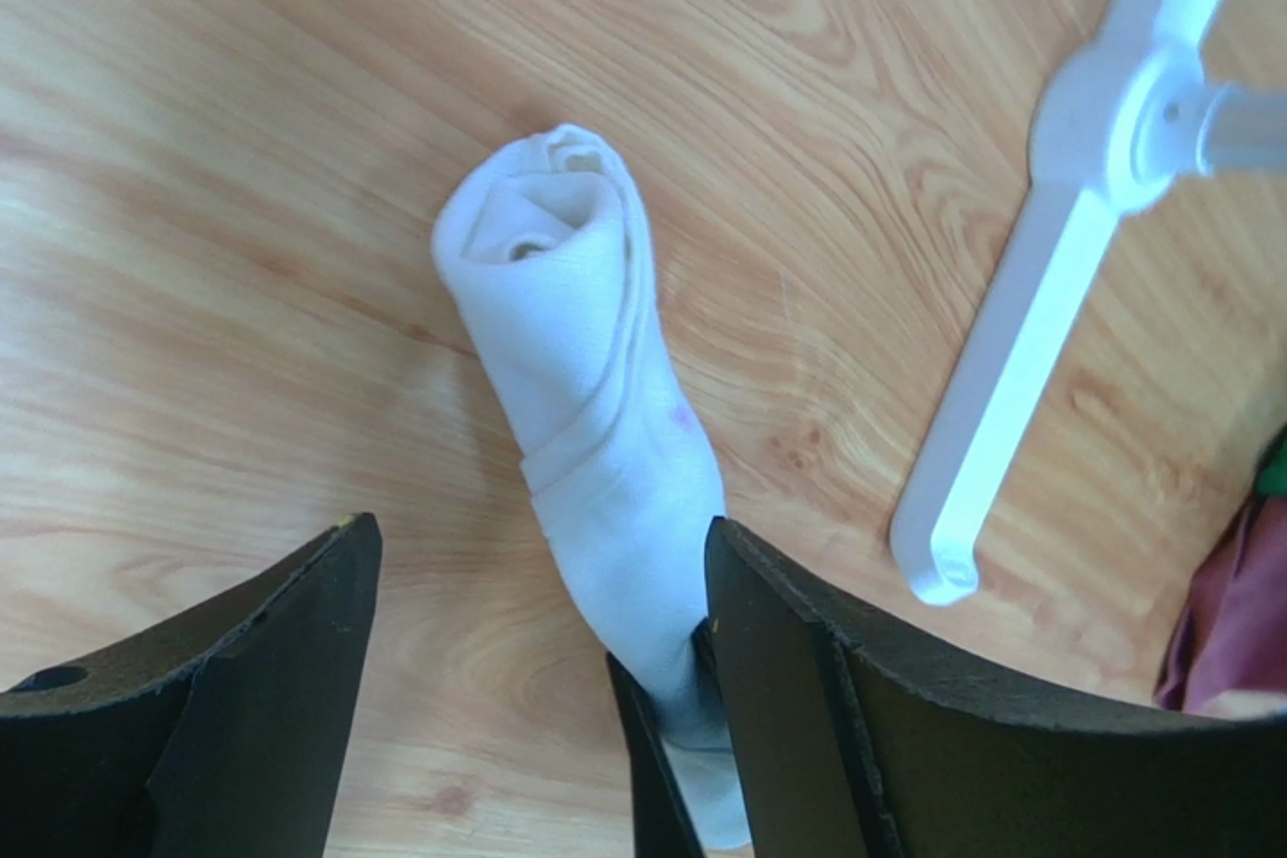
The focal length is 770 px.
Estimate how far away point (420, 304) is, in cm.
19.5
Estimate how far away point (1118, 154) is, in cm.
26.0
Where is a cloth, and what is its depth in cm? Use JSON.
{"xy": [637, 571], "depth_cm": 20.3}
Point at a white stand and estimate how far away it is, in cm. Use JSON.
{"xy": [1134, 126], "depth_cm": 25.7}
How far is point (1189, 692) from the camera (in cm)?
49.4
